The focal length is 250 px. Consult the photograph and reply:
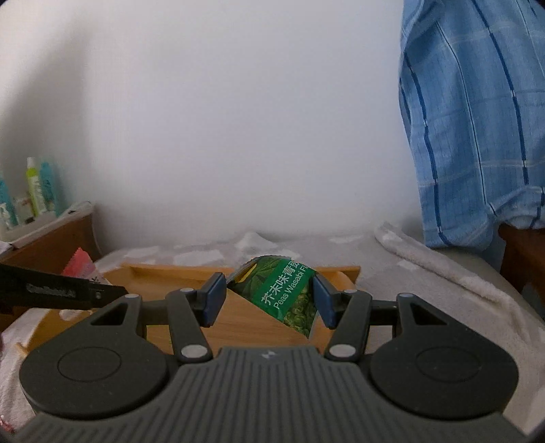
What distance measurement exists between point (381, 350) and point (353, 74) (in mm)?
488

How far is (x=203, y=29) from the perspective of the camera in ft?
1.418

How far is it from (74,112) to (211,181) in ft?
1.703

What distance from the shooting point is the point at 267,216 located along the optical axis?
0.544 m

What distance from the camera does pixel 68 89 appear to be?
20.81 inches

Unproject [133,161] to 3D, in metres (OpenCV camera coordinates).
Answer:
(-0.343, -0.140, 0.563)

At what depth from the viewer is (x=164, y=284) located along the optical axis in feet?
1.116

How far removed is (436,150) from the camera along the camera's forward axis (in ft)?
1.130

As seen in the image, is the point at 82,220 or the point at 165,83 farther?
the point at 82,220

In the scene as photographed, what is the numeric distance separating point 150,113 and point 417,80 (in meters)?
0.571

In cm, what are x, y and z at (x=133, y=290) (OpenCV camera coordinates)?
(-20.4, 11.0, 33.1)

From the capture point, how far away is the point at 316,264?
0.379 m

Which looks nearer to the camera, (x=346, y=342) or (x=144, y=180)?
(x=346, y=342)

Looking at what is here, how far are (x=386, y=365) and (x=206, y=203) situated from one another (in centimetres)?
54.4

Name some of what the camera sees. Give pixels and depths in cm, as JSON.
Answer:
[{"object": "pink packet", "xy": [80, 264], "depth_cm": 16.0}]

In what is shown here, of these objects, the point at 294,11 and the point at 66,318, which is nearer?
the point at 66,318

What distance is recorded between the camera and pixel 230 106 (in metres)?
0.484

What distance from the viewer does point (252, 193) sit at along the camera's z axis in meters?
0.534
